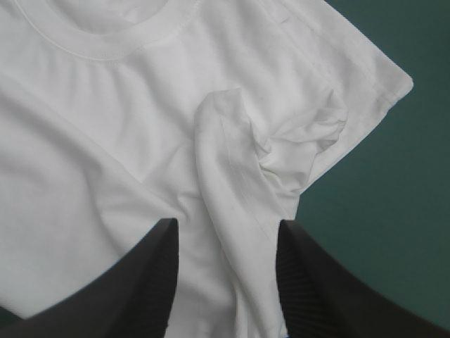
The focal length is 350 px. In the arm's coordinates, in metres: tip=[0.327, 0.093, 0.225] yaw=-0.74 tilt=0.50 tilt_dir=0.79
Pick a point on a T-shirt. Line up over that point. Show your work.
T-shirt: at (197, 112)
Spot straight below the gripper: (221, 222)
Error right in the image ≈ -0.020 m
Error up in the image ≈ 0.084 m
Image right, in the arm's axes = (cos(yaw), sin(yaw)) = (cos(-0.74), sin(-0.74)) = (0.738, -0.674)
Image up, in the arm's axes = (-sin(yaw), cos(yaw)) = (0.674, 0.738)
Move = error right × image right + error up × image up = -0.020 × (0.738, -0.674) + 0.084 × (0.674, 0.738) = (0.042, 0.075) m
New position = tip + move = (0.327, 0.093) + (0.042, 0.075) = (0.369, 0.168) m
Distance to move = √(0.042² + 0.075²) = 0.086 m
Lined up to begin with (within 0.02 m)? 0.086 ≥ 0.02, so no
